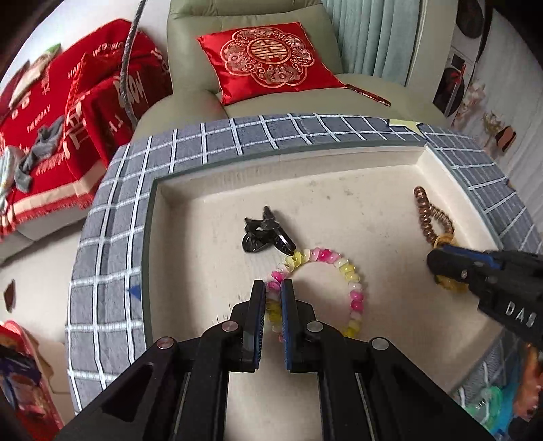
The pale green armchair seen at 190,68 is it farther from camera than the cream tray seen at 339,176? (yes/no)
yes
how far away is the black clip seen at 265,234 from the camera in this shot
About 14.1 centimetres from the camera.
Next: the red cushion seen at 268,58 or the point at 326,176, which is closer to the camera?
The point at 326,176 is nearer.
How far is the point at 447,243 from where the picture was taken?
It's roughly 13.4 centimetres from the lens.
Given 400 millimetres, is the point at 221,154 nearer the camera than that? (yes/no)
yes
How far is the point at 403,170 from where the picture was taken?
Maybe 20.0 centimetres.
